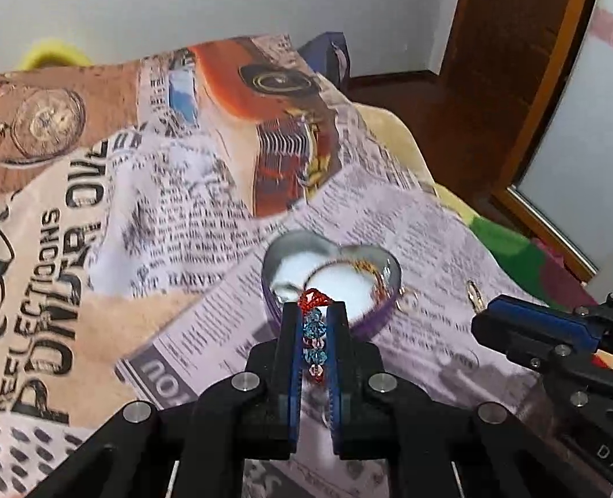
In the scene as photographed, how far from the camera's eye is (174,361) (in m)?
0.23

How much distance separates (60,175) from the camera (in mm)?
286

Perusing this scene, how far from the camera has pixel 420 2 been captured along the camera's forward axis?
1.52m

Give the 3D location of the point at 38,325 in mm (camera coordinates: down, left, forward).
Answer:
(59, 191, 196)

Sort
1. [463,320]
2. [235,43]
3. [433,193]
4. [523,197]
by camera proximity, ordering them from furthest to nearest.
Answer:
[523,197]
[235,43]
[433,193]
[463,320]

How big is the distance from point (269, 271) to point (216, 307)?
5.2 centimetres

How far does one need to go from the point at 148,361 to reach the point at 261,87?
522mm

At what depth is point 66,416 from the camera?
16.0 cm

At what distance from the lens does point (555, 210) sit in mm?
1038

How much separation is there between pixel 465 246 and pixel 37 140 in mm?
570

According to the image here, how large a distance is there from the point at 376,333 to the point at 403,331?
0.82 inches

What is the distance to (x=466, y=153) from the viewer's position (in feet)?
4.86

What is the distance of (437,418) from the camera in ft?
0.22

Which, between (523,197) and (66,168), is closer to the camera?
(66,168)

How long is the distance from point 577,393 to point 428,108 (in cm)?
192.2

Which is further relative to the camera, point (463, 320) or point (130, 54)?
point (130, 54)

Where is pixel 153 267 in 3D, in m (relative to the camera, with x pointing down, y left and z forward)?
(0.016, 0.124, 0.269)

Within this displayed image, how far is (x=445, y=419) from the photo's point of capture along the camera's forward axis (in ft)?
0.22

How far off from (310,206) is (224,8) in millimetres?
1237

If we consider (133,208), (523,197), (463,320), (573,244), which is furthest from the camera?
(523,197)

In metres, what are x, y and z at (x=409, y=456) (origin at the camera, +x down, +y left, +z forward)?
(0.040, -0.019, 0.057)

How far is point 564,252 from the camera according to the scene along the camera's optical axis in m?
1.02

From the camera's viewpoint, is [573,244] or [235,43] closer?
[235,43]
